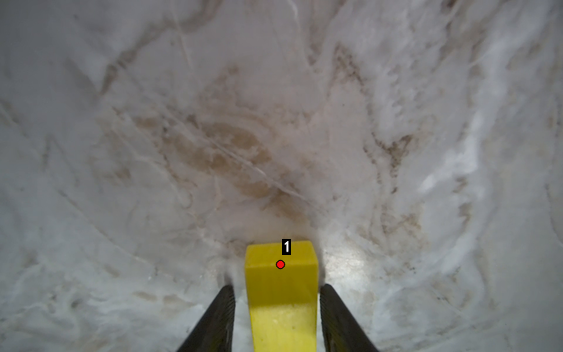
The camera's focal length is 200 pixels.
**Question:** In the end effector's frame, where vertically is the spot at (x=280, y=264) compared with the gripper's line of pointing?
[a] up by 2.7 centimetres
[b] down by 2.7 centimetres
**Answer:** a

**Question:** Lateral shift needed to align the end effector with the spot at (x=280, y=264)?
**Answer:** Right by 0.1 centimetres.

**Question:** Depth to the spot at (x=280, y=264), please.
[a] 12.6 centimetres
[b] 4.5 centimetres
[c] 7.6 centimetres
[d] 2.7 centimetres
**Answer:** c

